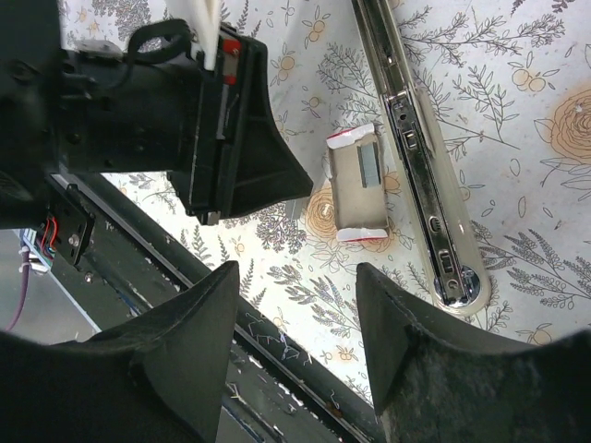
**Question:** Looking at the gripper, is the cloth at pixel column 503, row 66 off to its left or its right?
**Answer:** right

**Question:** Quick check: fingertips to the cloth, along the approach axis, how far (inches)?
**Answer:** 5.4 inches

